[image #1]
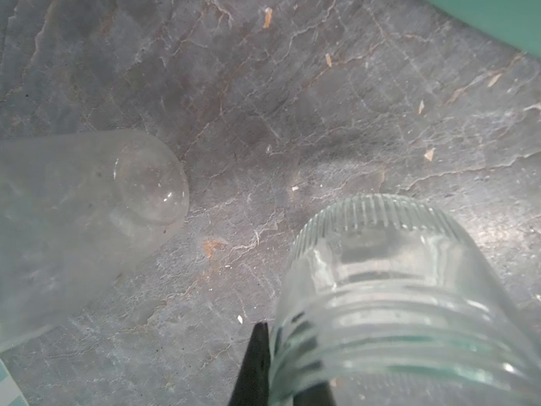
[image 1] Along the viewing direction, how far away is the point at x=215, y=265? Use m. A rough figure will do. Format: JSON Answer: {"answer_m": 0.19}
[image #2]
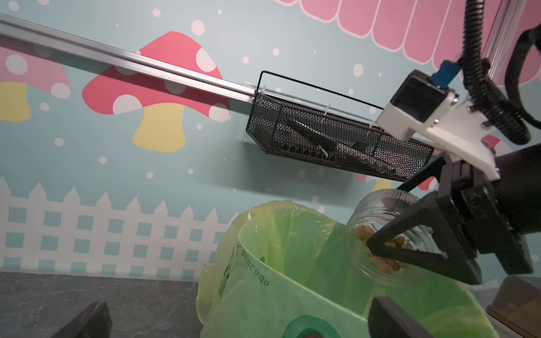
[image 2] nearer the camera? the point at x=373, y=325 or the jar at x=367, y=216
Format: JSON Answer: {"answer": "point at x=373, y=325"}
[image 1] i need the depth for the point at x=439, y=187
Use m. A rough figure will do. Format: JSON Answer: {"answer_m": 0.14}
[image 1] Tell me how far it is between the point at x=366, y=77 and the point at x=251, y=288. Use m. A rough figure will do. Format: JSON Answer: {"answer_m": 0.15}
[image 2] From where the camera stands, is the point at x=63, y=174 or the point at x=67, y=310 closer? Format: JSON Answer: {"answer": "point at x=67, y=310"}
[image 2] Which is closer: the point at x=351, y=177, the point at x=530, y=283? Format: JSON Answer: {"answer": "point at x=530, y=283"}
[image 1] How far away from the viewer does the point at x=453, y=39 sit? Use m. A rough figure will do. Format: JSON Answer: {"answer_m": 0.12}
